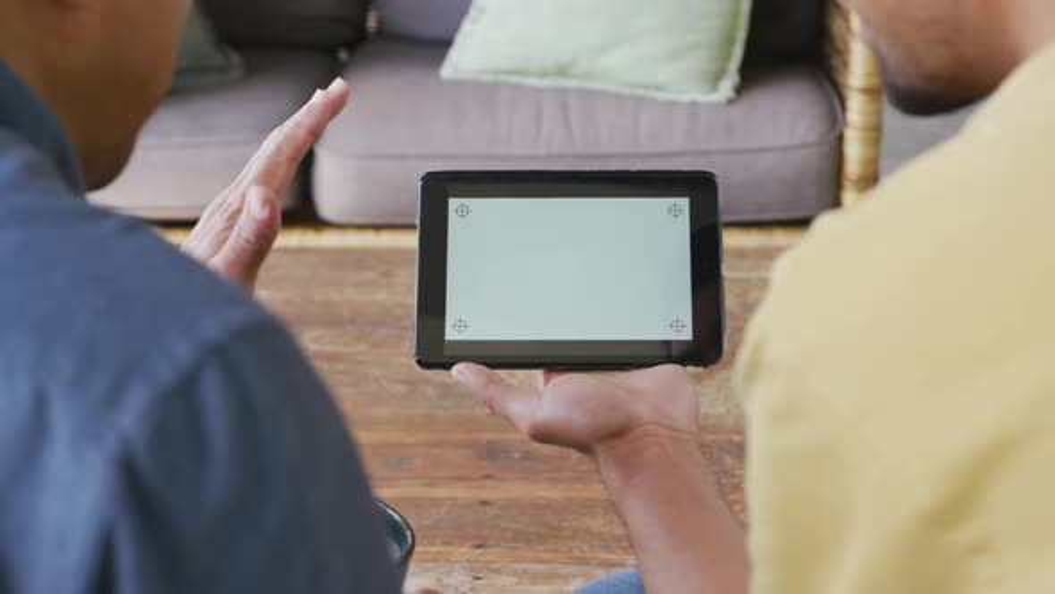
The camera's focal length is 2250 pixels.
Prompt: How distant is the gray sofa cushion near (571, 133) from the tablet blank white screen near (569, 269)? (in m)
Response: 0.95 metres.

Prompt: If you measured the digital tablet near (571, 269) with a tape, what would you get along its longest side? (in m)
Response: 0.21 metres.

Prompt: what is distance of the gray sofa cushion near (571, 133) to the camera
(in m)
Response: 2.51 metres.

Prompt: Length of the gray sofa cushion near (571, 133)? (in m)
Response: 0.58 metres.

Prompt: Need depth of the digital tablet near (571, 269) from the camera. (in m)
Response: 1.57 metres.

